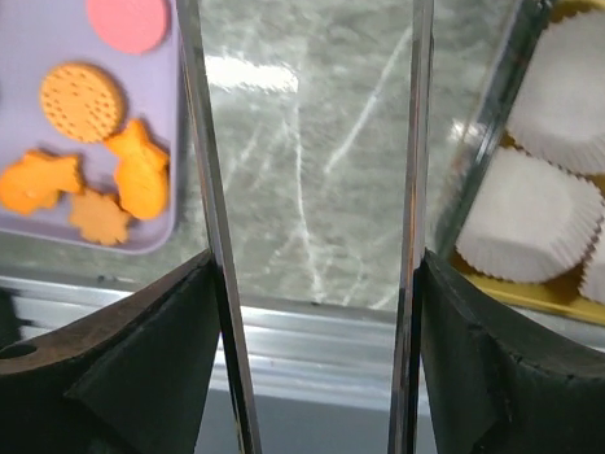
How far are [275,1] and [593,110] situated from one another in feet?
0.603

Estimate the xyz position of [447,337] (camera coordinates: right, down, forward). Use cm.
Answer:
(2.9, 2.2, 10.2)

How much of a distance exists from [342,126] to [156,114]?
0.369 feet

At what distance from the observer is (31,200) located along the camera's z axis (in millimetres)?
336

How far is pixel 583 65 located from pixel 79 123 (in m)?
0.285

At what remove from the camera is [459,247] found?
0.304 meters

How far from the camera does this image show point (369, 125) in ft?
0.982

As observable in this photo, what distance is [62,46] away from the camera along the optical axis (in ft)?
0.969

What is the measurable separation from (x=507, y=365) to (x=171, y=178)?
0.903ft

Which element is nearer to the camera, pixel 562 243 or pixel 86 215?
pixel 562 243

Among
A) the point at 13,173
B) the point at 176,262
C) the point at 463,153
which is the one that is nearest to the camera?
the point at 463,153

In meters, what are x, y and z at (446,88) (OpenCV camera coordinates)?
(0.082, -0.079, 0.282)

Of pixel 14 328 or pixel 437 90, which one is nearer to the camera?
pixel 437 90

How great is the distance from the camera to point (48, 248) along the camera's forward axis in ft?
1.241

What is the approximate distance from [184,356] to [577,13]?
0.235 meters

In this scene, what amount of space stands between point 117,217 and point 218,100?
4.00 inches

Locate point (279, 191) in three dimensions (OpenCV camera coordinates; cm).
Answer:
(-1.5, -2.3, 33.0)

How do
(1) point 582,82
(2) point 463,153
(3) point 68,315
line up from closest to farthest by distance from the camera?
1. (1) point 582,82
2. (2) point 463,153
3. (3) point 68,315

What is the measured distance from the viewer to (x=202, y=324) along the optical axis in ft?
0.415

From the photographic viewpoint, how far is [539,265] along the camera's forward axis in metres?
0.315

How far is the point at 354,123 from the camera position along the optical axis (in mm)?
300

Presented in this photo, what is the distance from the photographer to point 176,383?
0.109 metres
